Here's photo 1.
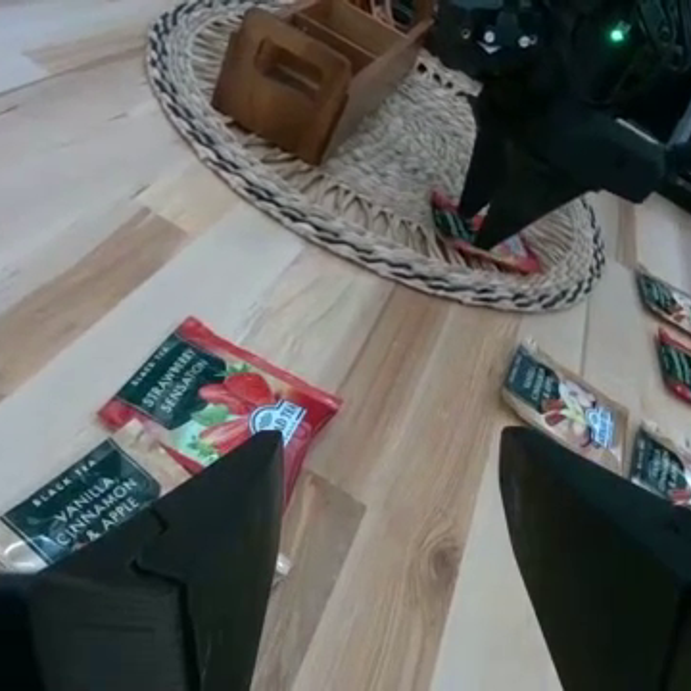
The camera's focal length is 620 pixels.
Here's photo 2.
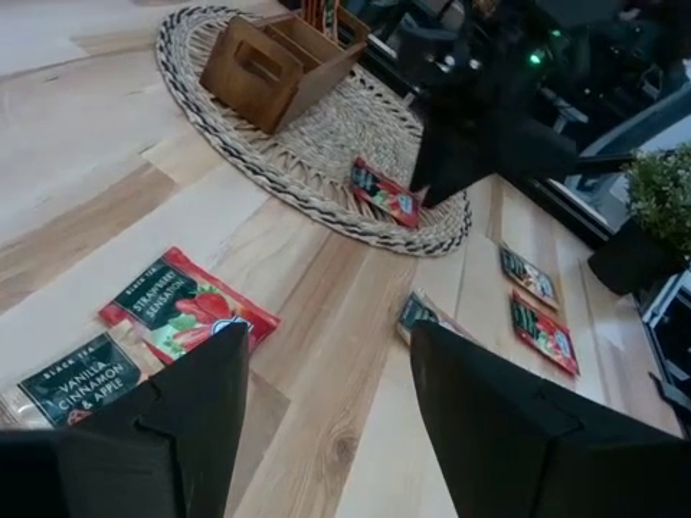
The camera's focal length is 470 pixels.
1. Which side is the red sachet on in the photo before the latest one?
left
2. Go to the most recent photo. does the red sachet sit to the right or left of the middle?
left
